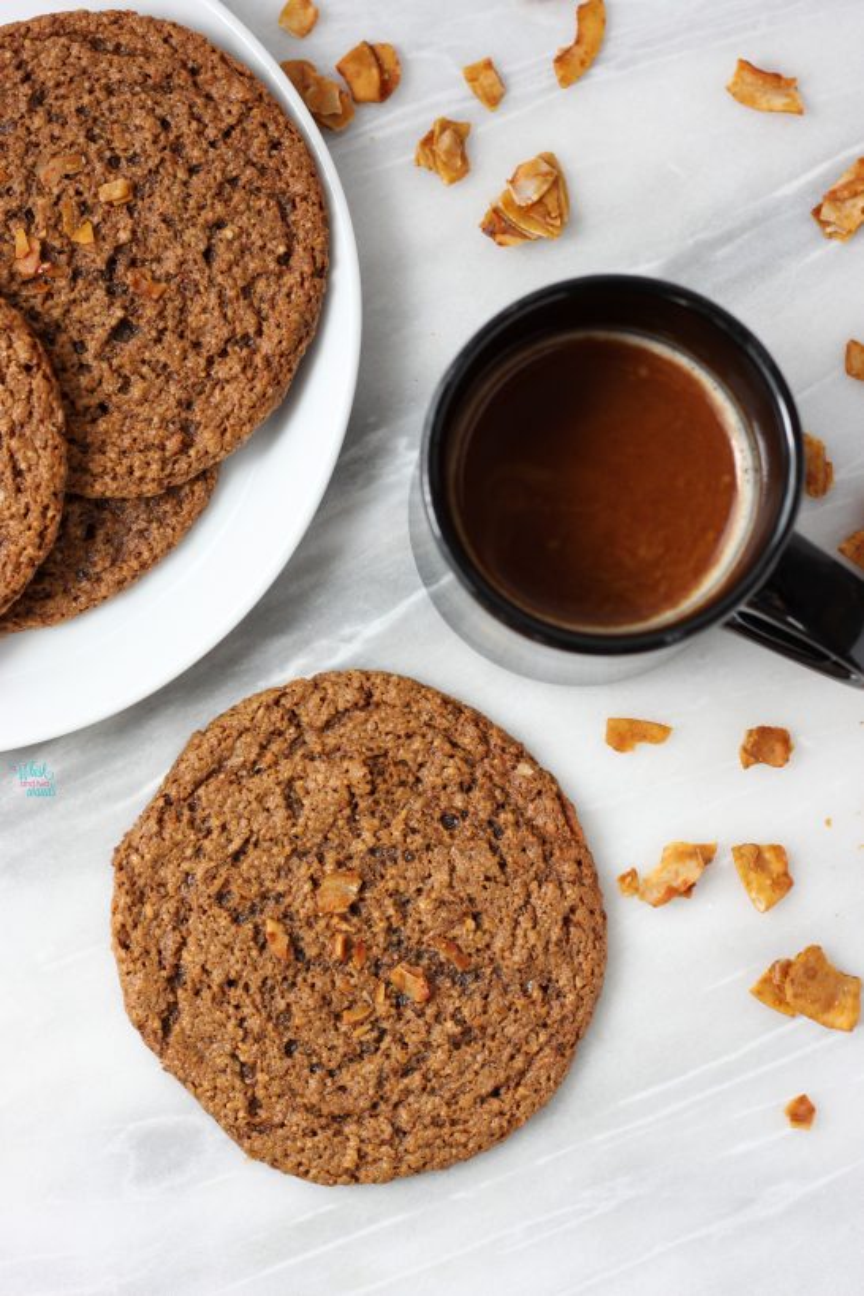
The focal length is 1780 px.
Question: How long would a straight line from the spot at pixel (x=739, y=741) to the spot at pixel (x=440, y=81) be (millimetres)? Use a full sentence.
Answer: The spot at pixel (x=739, y=741) and the spot at pixel (x=440, y=81) are 158 millimetres apart.

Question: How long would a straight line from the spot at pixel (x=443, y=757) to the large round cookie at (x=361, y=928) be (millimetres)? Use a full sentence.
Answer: The spot at pixel (x=443, y=757) and the large round cookie at (x=361, y=928) are 40 millimetres apart.

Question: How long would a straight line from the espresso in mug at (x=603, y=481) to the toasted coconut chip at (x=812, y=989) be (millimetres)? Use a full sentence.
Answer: The espresso in mug at (x=603, y=481) and the toasted coconut chip at (x=812, y=989) are 126 millimetres apart.

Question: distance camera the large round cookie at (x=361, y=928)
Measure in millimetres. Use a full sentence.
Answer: The large round cookie at (x=361, y=928) lies at roughly 376 millimetres from the camera.

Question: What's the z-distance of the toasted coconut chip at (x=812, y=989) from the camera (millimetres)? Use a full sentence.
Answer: The toasted coconut chip at (x=812, y=989) lies at roughly 386 millimetres from the camera.

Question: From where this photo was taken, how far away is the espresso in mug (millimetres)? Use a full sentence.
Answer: The espresso in mug lies at roughly 340 millimetres from the camera.

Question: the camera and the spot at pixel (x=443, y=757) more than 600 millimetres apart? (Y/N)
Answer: N

